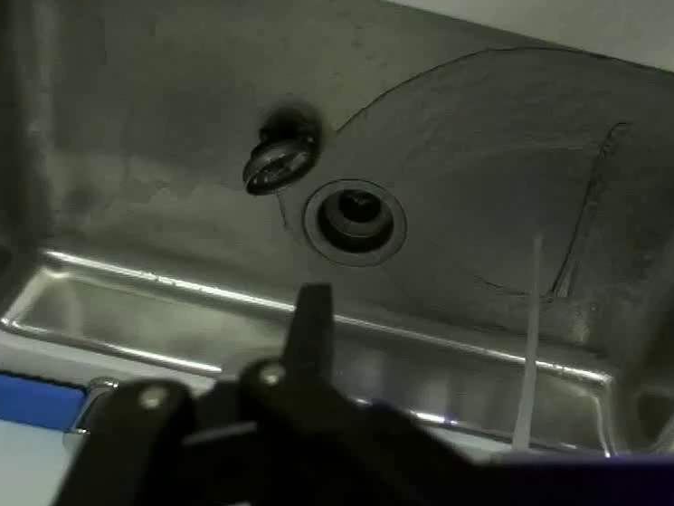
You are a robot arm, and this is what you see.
> Okay, and how long is the stopper at pixel 280,166? No need to be exact. Reply in plain English.
It's about 4 inches long.
> Camera-to-stopper at pixel 280,166 range? No need to be exact. Reply in plain English.
It's roughly 26 inches from the lens.
